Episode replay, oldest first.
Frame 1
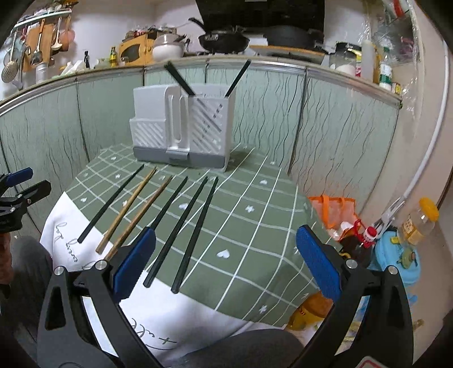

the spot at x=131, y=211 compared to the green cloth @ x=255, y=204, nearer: The spot at x=131, y=211.
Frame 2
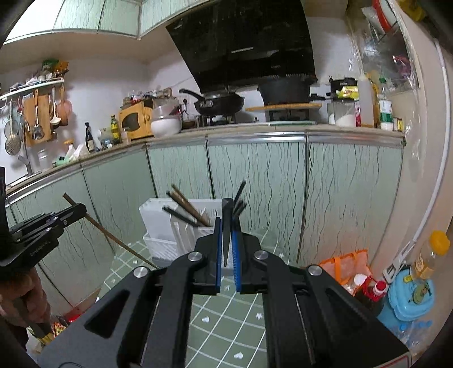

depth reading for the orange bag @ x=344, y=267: 525 mm.
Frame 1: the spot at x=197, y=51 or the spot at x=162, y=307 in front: The spot at x=162, y=307.
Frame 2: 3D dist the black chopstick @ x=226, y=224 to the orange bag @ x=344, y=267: 714 mm.
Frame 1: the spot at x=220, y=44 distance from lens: 786 mm.
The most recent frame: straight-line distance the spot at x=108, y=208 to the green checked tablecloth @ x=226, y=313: 817 mm.
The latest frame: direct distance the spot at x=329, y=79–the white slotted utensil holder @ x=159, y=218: 1253 mm.
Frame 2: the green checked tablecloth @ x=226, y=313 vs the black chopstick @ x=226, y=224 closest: The black chopstick.
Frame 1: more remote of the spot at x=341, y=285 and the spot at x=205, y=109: The spot at x=205, y=109.
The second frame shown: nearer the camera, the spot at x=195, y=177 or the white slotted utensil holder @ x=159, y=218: The white slotted utensil holder @ x=159, y=218.
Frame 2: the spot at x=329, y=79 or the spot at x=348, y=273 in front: The spot at x=348, y=273.
